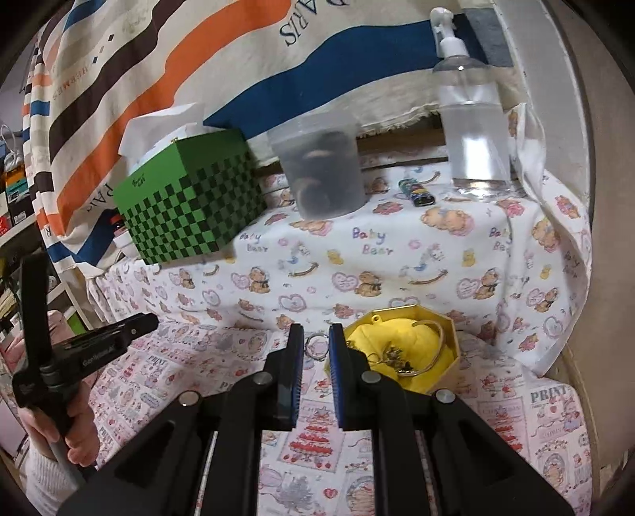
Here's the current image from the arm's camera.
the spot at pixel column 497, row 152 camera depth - 169 millimeters.
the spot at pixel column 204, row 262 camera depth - 299 millimeters.
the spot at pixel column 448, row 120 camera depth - 181 millimeters.
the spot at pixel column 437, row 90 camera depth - 179 millimeters.
